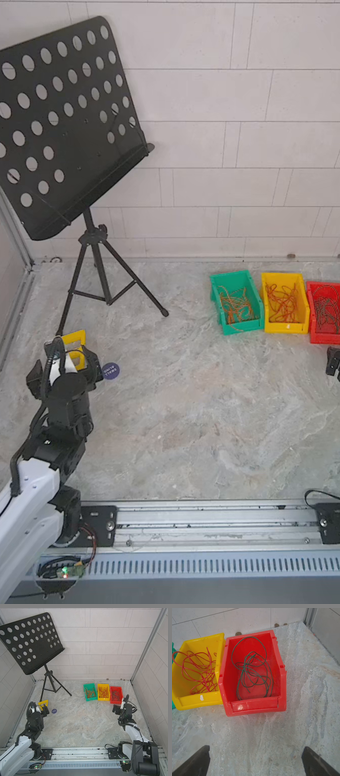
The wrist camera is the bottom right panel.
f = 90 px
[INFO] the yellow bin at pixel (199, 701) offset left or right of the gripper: Left: 13 centimetres
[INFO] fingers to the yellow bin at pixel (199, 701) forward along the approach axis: 13 centimetres
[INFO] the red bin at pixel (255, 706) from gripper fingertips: 10 centimetres
